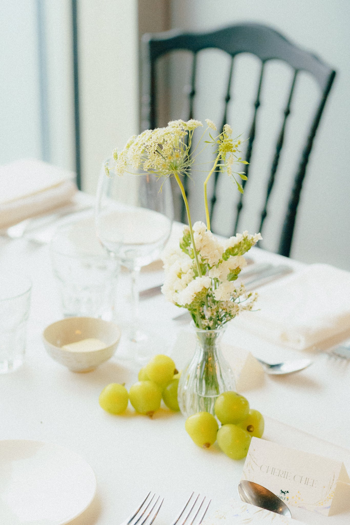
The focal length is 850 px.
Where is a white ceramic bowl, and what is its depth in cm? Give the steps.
Pixel: (76, 335)
Opposite edges: (43, 343), (118, 340)
Size in pixels = sqrt((118 - 43)**2 + (343 - 340)**2) = 75 px
Real size ~ 9.5 cm
Depth = focal length * real size / size in pixels = 850 * 9.5 / 75 = 107.7 cm
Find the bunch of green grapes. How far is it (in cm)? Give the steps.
Pixel: (145, 389)
Opposite edges: (102, 407), (179, 375)
Size in pixels = sqrt((179 - 102)**2 + (407 - 375)**2) = 83 px
Real size ~ 9.6 cm
Depth = focal length * real size / size in pixels = 850 * 9.6 / 83 = 98.3 cm
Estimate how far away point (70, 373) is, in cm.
105.2
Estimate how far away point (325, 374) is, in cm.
106.6
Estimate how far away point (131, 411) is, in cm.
98.3
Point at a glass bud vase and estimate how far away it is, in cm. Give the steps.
Pixel: (204, 375)
Opposite edges: (191, 414), (218, 329)
Size in pixels = sqrt((218 - 191)**2 + (414 - 329)**2) = 89 px
Real size ~ 10.0 cm
Depth = focal length * real size / size in pixels = 850 * 10.0 / 89 = 95.5 cm
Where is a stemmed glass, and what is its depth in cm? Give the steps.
Pixel: (134, 226)
Opposite edges: (130, 173), (137, 353)
Size in pixels = sqrt((137 - 130)**2 + (353 - 173)**2) = 180 px
Real size ~ 22.9 cm
Depth = focal length * real size / size in pixels = 850 * 22.9 / 180 = 108.1 cm
